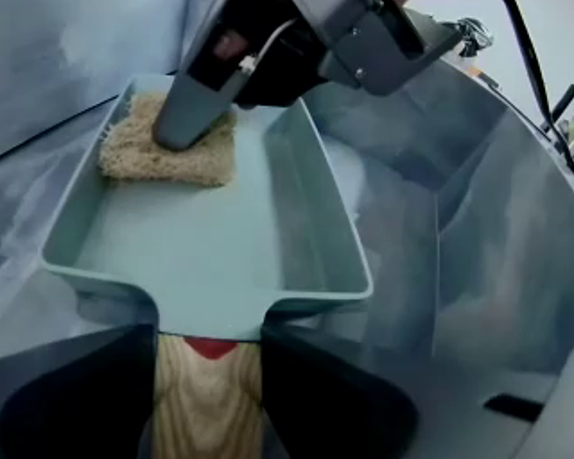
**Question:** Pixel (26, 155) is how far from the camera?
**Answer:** Roughly 14.2 cm from the viewpoint.

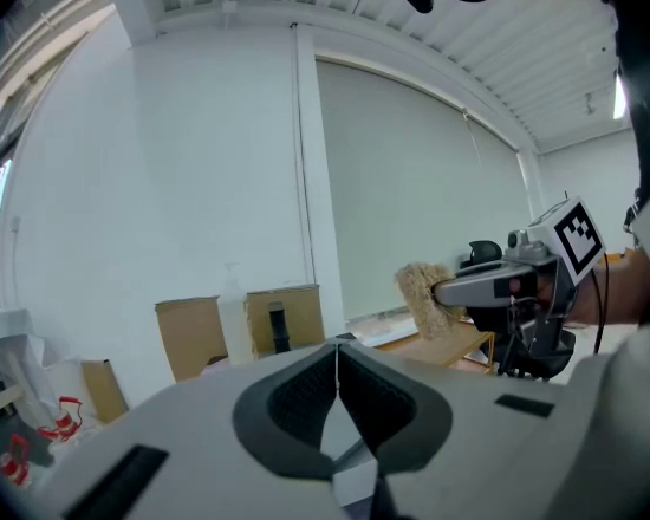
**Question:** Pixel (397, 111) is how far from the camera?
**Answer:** Roughly 110.1 cm from the viewpoint.

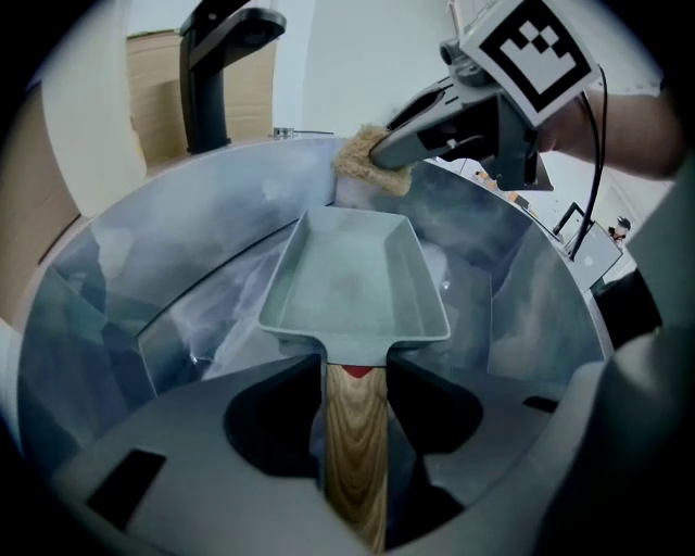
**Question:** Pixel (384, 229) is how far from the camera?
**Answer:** Roughly 25.7 cm from the viewpoint.

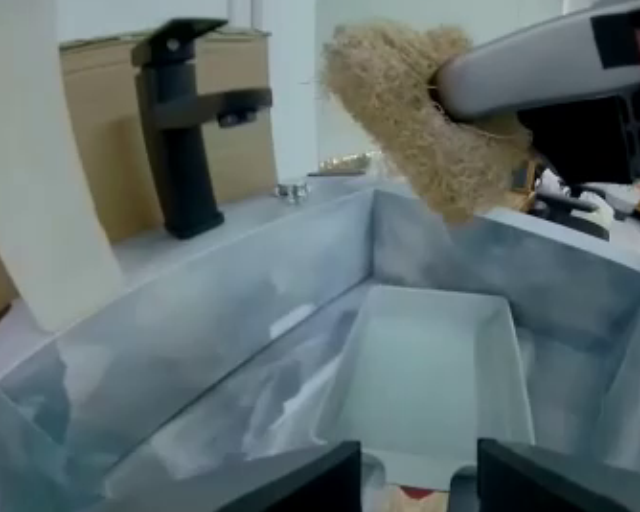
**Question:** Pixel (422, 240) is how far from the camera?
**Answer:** Roughly 34.7 cm from the viewpoint.

